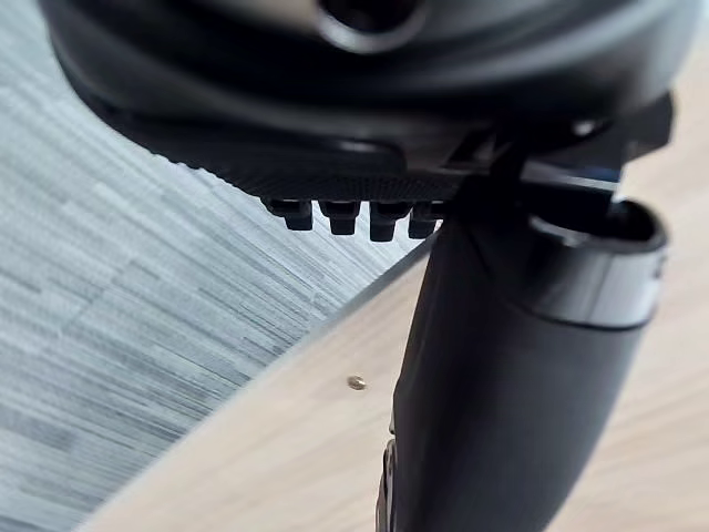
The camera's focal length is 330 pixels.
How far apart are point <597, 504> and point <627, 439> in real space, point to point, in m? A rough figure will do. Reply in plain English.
Somewhere around 0.05 meters.
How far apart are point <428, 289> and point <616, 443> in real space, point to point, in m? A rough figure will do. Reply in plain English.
Somewhere around 0.13 meters.
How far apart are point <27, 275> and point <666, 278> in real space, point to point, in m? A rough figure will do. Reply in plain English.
Somewhere around 0.93 meters.
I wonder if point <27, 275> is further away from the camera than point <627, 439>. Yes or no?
yes
